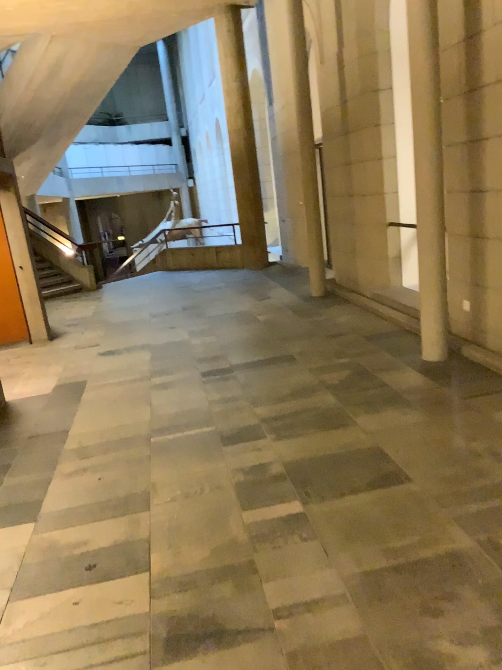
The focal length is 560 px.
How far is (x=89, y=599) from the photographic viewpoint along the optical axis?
2287mm

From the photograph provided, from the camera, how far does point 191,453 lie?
3.53 m

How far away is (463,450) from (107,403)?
2792 mm

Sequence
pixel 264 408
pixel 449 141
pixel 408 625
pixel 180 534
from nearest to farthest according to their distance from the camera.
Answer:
pixel 408 625 → pixel 180 534 → pixel 264 408 → pixel 449 141

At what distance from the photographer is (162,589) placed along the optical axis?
230 centimetres

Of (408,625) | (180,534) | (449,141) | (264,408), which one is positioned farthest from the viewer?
(449,141)

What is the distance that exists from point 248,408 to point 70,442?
1.29 m

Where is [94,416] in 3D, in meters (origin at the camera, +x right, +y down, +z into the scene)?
(-1.22, 0.69, 4.34)

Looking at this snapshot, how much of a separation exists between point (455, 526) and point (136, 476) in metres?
1.79

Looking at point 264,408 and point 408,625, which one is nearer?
point 408,625

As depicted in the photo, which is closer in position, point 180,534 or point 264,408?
point 180,534

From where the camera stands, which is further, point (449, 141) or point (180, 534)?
point (449, 141)

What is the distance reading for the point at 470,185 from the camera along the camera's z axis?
15.2 ft

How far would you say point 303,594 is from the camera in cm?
218

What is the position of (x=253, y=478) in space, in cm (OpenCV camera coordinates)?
(2, 85, 311)

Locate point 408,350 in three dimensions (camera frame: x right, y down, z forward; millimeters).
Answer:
(1421, 207, 4992)

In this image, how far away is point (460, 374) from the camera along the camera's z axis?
4.36 m

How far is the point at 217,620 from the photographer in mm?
2096

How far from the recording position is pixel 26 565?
2.57m

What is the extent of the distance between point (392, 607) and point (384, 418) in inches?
67.6

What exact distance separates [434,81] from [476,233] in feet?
4.30

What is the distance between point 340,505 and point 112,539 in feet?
3.68

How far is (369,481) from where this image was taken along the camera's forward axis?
2.93 metres
